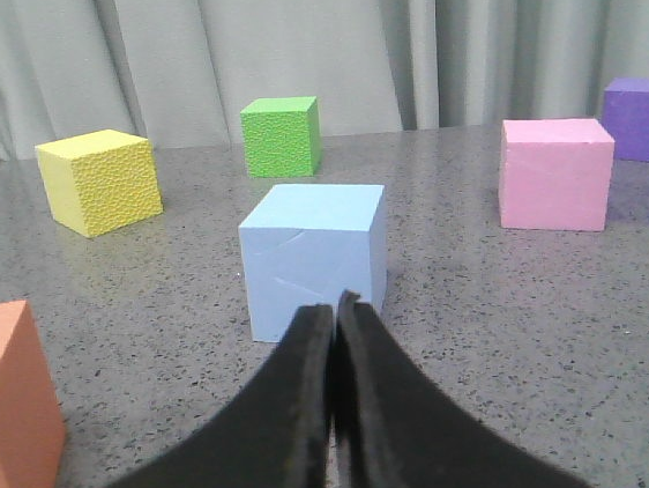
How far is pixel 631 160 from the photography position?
482 millimetres

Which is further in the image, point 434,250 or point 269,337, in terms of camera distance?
point 434,250

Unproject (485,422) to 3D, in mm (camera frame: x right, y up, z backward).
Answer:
(61, -68, -220)

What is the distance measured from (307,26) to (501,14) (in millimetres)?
210

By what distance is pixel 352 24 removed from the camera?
1.914ft

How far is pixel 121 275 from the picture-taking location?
1.161 feet

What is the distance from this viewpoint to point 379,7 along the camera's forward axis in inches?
22.86

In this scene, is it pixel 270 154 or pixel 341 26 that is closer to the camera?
pixel 270 154

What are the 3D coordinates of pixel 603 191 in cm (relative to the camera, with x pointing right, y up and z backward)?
(17.3, 3.3, -35.0)

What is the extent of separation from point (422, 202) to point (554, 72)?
0.313 metres

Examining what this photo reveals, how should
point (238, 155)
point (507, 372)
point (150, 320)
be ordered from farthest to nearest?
point (238, 155), point (150, 320), point (507, 372)

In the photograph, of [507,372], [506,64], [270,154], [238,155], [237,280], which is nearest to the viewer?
[507,372]

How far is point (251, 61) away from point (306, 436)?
575 mm

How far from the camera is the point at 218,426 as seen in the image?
0.241 feet

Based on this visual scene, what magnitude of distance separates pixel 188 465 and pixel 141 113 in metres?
0.609

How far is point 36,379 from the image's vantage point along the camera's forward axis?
0.670 feet

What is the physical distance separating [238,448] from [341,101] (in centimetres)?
57.9

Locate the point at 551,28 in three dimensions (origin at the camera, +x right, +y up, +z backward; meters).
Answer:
(0.248, 0.235, -0.606)

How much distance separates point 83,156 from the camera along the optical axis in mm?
391

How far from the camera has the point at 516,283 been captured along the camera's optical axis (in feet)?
1.020

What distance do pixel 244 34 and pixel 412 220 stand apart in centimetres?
31.4

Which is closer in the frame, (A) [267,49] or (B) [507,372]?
(B) [507,372]

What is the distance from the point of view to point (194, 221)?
427mm
